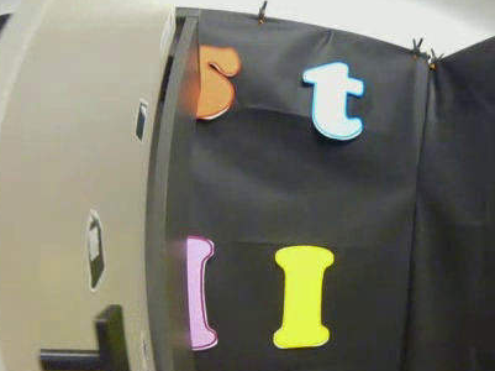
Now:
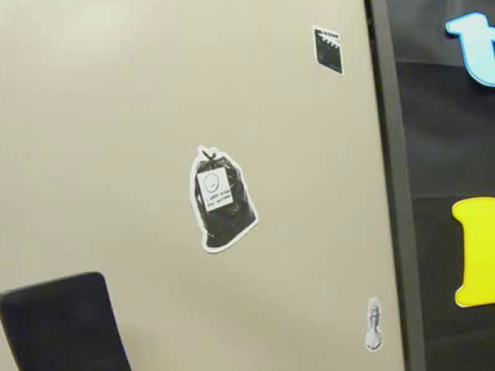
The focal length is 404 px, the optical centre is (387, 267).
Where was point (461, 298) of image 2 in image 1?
[279, 340]
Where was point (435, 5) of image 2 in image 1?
[300, 52]
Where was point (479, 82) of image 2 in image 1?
[322, 133]
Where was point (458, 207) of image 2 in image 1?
[282, 253]
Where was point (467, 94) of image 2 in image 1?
[310, 144]
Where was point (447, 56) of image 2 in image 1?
[296, 105]
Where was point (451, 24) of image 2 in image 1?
[309, 72]
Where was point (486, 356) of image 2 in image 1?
out of view
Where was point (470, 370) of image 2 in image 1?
out of view
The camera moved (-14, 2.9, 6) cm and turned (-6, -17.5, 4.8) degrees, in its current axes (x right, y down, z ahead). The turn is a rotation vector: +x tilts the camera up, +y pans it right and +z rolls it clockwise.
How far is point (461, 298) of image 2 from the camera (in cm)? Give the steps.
Match in image 1: (279, 340)
Lens distortion: too large to triangulate
Depth by eye ≈ 111.3 cm
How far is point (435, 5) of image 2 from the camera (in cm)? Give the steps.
Match in image 1: (300, 52)
Lens distortion: too large to triangulate
Depth by eye ≈ 91.1 cm
